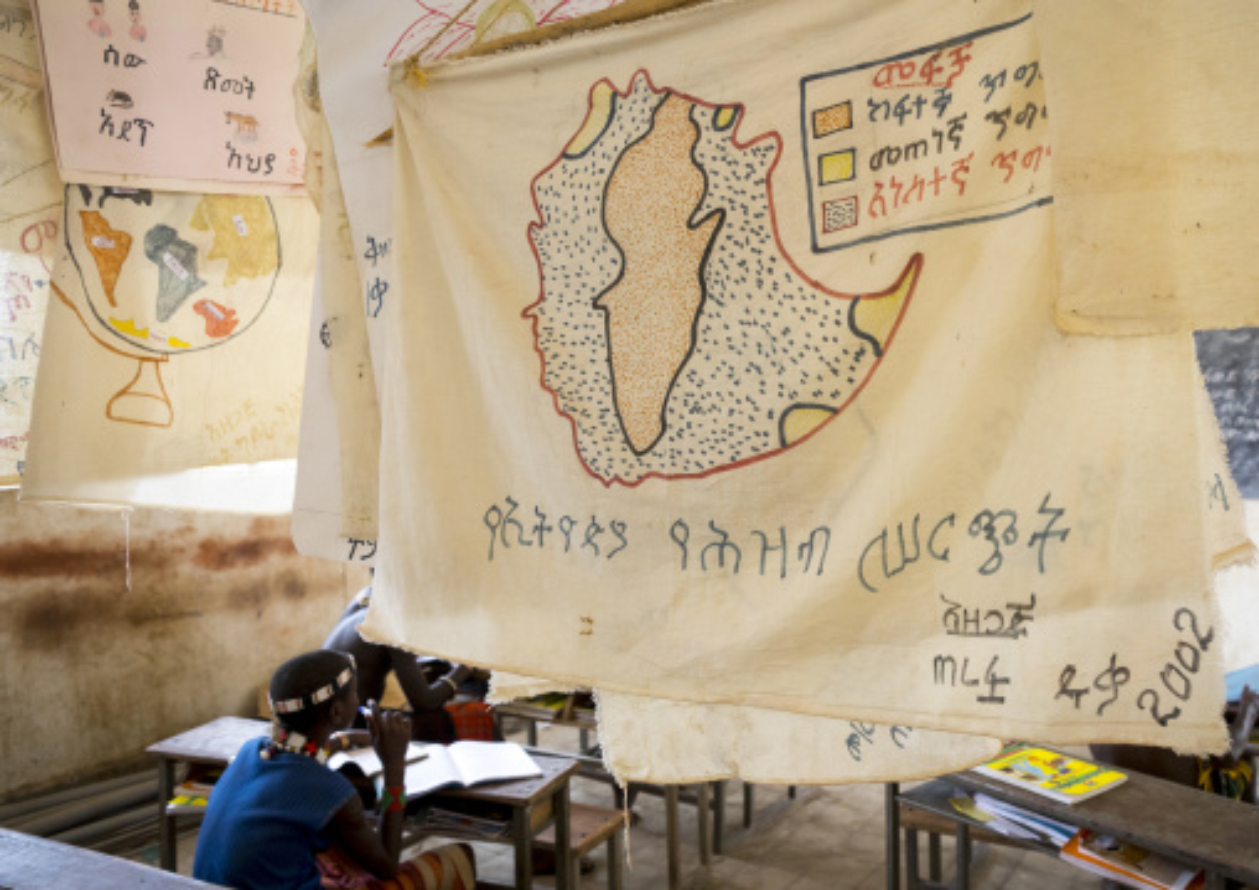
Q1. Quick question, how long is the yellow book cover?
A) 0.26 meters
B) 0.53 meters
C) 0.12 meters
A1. A

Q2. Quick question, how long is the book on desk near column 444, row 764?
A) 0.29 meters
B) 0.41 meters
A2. B

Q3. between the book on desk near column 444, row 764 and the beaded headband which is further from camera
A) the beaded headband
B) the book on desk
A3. B

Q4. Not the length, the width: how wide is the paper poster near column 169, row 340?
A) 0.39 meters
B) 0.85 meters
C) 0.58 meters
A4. C

